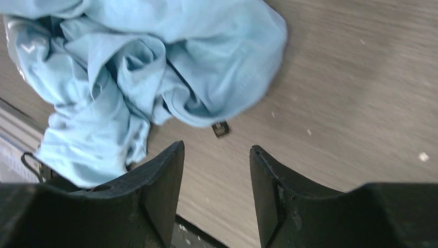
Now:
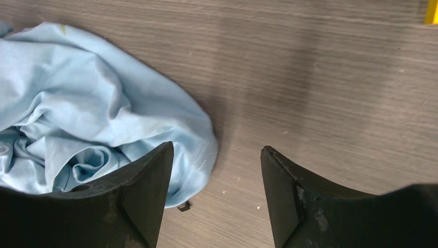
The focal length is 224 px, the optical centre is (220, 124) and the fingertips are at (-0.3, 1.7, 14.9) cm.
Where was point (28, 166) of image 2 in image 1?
[66, 62]
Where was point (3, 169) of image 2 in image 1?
[39, 58]
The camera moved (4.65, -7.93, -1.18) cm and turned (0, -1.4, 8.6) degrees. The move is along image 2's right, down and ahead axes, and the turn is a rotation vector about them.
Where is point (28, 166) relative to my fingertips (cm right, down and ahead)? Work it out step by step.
Match in image 1: (66, 62)
Lens distortion: small
Corrected for the turn = (66, 62) rotated by (0, 1.4, -8.6) degrees = (67, 86)
Disparity in y = 86 − 166 = -80 px
Pixels from centre = 86 − 124 = -38 px
Depth = (focal length × move down − pixels from centre × move ahead) / disparity = (224 × (-7.93) − (-38) × (-1.18)) / (-80) = (-1776.32 − 44.84) / (-80) = -1821.16 / (-80) = 22.8 cm
Right of the camera ≈ -19.8 cm
Down from the camera ≈ 4.3 cm
From the fingertips = (right, down, depth) − fingertips = (-19.8, 4.3, 22.8) − (-0.3, 1.7, 14.9) = (-19.5, 2.6, 7.9) cm
Between the fingers? no
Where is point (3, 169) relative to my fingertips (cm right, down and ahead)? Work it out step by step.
Match in image 1: (39, 58)
Lens distortion: small
Corrected for the turn = (39, 58) rotated by (0, 1.4, -8.6) degrees = (40, 86)
Disparity in y = 86 − 169 = -83 px
Pixels from centre = 86 − 124 = -38 px
Depth = (focal length × move down − pixels from centre × move ahead) / disparity = (224 × (-7.93) − (-38) × (-1.18)) / (-83) = (-1776.32 − 44.84) / (-83) = -1821.16 / (-83) = 21.9 cm
Right of the camera ≈ -21.5 cm
Down from the camera ≈ 4.4 cm
From the fingertips = (right, down, depth) − fingertips = (-21.5, 4.4, 21.9) − (-0.3, 1.7, 14.9) = (-21.2, 2.7, 7.0) cm
Between the fingers? no
